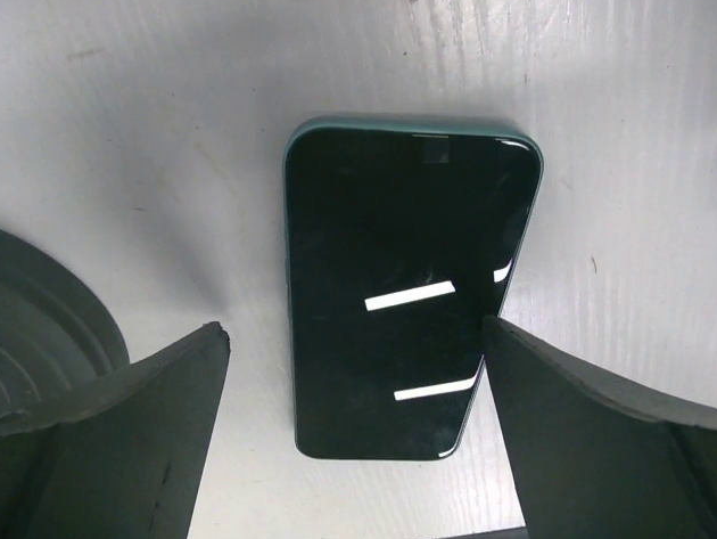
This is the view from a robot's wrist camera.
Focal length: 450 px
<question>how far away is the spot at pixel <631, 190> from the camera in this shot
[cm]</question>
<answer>13.4</answer>
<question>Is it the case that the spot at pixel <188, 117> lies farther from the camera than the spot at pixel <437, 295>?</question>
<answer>No</answer>
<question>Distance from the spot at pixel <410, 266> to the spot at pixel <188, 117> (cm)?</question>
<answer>7.7</answer>
